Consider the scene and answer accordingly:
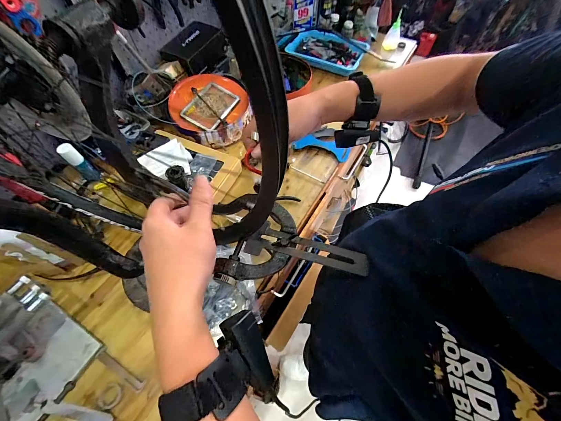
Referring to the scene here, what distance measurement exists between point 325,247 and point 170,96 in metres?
0.804

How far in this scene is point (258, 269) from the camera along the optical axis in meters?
0.311

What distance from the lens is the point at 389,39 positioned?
1.224 m

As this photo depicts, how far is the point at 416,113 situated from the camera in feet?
1.373

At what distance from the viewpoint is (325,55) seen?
1.155 meters

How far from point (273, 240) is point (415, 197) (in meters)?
1.784

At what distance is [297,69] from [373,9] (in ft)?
1.755

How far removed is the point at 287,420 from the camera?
1128mm

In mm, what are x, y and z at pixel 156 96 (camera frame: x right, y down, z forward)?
(-434, -399, 895)

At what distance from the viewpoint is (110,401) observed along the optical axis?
0.536 meters

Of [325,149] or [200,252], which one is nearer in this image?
[200,252]

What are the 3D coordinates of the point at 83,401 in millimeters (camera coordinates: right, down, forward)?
(-411, 397, 534)

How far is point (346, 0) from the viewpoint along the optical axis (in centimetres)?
122.2

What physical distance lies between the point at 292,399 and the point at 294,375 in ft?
0.297

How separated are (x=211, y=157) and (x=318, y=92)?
501 mm

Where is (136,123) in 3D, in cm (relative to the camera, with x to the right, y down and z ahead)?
(-52.3, -31.6, 92.9)

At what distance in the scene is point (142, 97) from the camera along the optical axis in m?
0.882

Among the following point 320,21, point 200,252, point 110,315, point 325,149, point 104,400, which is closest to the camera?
point 200,252

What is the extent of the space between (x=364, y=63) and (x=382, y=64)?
0.287ft

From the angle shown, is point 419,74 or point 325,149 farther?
point 325,149

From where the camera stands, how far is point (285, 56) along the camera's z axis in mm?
1068

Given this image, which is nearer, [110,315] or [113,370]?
[113,370]

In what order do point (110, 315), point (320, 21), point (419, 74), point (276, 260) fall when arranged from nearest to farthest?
point (276, 260) → point (419, 74) → point (110, 315) → point (320, 21)
